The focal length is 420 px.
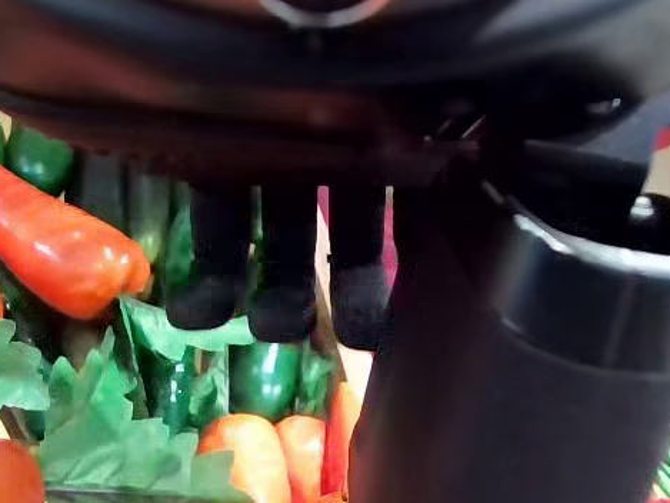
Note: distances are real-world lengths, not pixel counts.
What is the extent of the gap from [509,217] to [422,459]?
0.03 metres

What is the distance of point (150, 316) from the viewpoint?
0.684 feet

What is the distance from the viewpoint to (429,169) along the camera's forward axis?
6.0 cm

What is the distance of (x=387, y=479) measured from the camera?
6.4 cm

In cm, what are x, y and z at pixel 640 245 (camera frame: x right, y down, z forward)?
(4.1, -0.1, 5.8)

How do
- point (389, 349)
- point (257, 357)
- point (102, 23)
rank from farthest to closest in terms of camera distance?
point (257, 357) > point (389, 349) > point (102, 23)

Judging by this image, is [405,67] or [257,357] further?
[257,357]

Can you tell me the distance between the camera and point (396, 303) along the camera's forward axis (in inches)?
2.72

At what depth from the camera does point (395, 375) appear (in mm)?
65

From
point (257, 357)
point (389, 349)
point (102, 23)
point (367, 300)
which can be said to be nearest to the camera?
point (102, 23)

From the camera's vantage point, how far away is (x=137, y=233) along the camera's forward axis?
10.61 inches

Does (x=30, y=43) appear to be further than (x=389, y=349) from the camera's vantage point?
No

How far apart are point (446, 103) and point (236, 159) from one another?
0.099 feet

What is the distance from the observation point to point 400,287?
69 millimetres

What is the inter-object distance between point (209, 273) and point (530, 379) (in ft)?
0.28

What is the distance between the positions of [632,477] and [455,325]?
0.03 metres

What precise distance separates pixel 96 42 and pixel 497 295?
0.05 m

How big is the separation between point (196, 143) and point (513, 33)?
4.0cm

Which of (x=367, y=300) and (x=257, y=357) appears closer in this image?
(x=367, y=300)

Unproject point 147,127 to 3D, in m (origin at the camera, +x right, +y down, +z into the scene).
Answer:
(-0.025, -0.016, 0.056)

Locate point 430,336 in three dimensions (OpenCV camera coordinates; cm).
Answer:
(1.3, 1.1, 5.7)

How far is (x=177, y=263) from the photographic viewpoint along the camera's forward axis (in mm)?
258

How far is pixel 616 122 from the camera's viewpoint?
0.05 m
